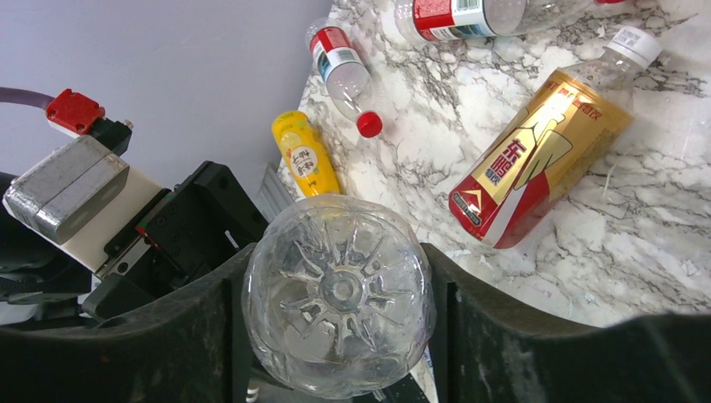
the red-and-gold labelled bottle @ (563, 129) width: 6.3 centimeters
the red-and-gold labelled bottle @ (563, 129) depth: 25.3 centimeters
